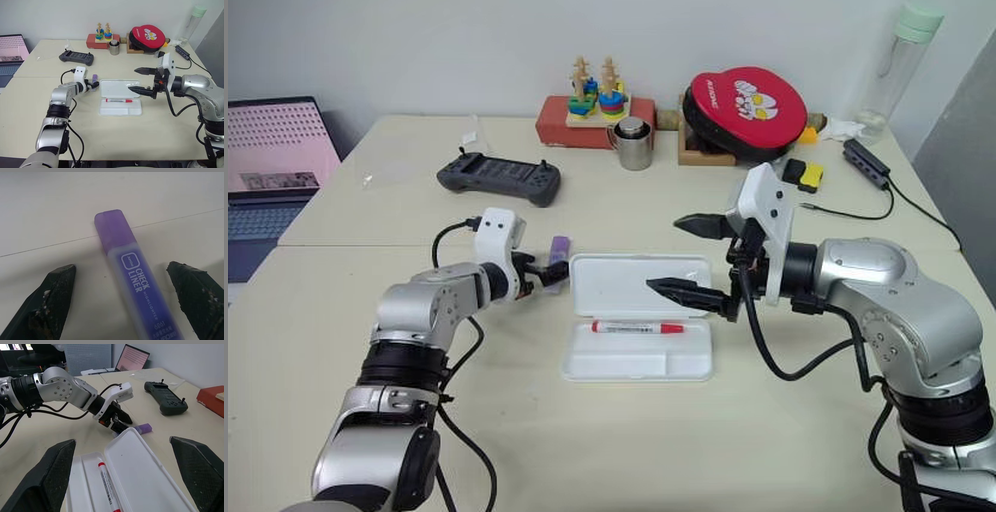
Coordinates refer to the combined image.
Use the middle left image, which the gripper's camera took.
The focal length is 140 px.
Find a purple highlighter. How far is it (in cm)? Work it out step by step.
Location: (134, 287)
Edges: (119, 287), (151, 271)
Size in pixels = sqrt((151 - 119)**2 + (287 - 271)**2) = 36 px
Actual size ~ 2.5 cm
Distance from the camera = focal length * actual size / size in pixels = 140 * 2.5 / 36 = 9.7 cm
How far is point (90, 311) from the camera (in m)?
0.096
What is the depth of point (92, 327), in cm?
9.1
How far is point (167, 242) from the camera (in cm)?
12.9
